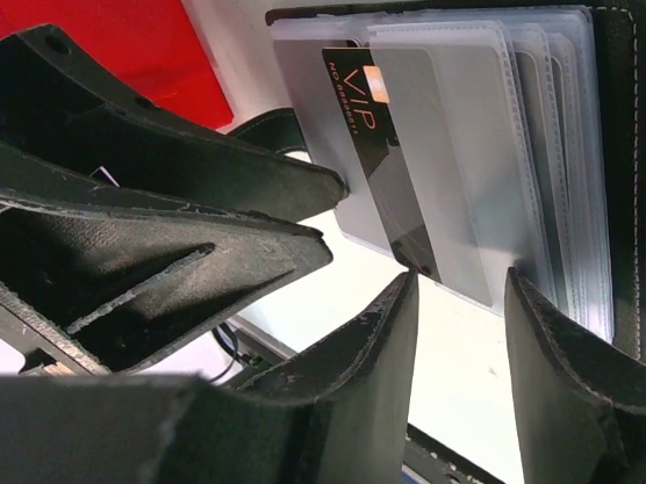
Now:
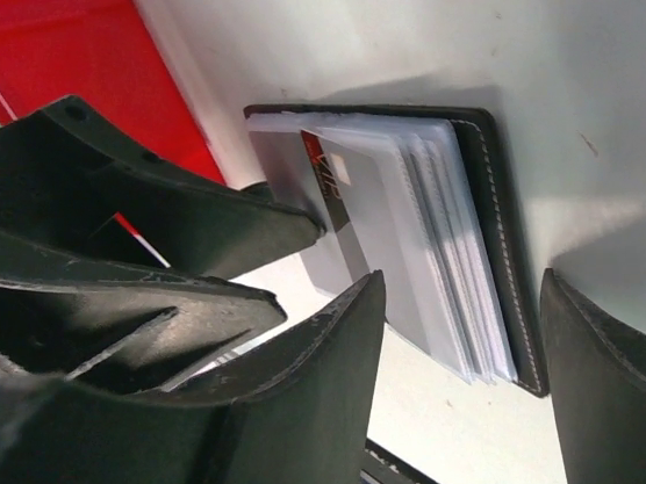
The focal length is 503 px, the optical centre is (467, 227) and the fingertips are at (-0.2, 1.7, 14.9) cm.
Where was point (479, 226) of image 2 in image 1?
[601, 153]
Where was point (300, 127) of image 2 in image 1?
[342, 32]
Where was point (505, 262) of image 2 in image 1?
[633, 199]
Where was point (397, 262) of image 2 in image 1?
[460, 206]
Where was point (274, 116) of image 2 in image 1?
[307, 21]
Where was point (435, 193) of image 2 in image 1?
[550, 107]
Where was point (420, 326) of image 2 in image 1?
[484, 283]
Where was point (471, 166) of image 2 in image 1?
[604, 72]
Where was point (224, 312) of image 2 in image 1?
[267, 250]
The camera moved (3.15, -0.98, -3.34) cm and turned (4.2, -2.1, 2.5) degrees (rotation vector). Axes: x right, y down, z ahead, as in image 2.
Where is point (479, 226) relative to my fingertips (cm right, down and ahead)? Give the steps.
Match in image 1: (601, 153)
Lens distortion: small
Without the rotation = (601, 153) rotated by (-4.2, 2.1, -2.5) degrees = (617, 184)
Shift in x = 617 - 479 = 138 px
Pixels from centre = 617 - 467 = 150 px
Depth = (focal length * move right - pixels from centre * move ahead) / shift = (503 * 3.15 - 150 * (-3.34)) / 138 = (1584.45 - (-501)) / 138 = 2085.45 / 138 = 15.1 cm
Right of the camera = (x - centre x) * depth / focal length = (479 - 467) * 15.1 / 503 = 0.4 cm
Down from the camera = (y - centre y) * depth / focal length = (226 - 227) * 15.1 / 503 = 0.0 cm
Offset = (right, down, depth) - fingertips = (0.4, 0.0, 15.1) - (-0.2, 1.7, 14.9) = (0.6, -1.7, 0.2) cm
Between the fingers? maybe
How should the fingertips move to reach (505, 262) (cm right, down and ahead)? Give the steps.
Match in image 1: (633, 199)
Lens distortion: small
Without the rotation = (633, 199) rotated by (-4.2, 2.1, -2.5) degrees = (653, 228)
Shift in x = 653 - 505 = 148 px
Pixels from centre = 653 - 467 = 186 px
Depth = (focal length * move right - pixels from centre * move ahead) / shift = (503 * 3.15 - 186 * (-3.34)) / 148 = (1584.45 - (-621.24)) / 148 = 2205.69 / 148 = 14.9 cm
Right of the camera = (x - centre x) * depth / focal length = (505 - 467) * 14.9 / 503 = 1.1 cm
Down from the camera = (y - centre y) * depth / focal length = (262 - 227) * 14.9 / 503 = 1.0 cm
Offset = (right, down, depth) - fingertips = (1.1, 1.0, 14.9) - (-0.2, 1.7, 14.9) = (1.3, -0.7, 0.0) cm
Between the fingers? yes
